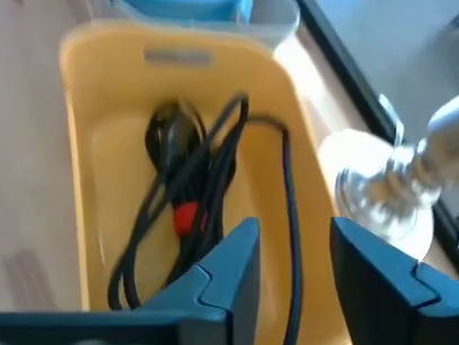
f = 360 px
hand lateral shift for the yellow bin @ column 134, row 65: left by 9.6 centimeters
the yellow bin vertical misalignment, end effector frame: up by 4.0 centimeters
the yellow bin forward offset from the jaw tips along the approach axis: 14.3 centimeters
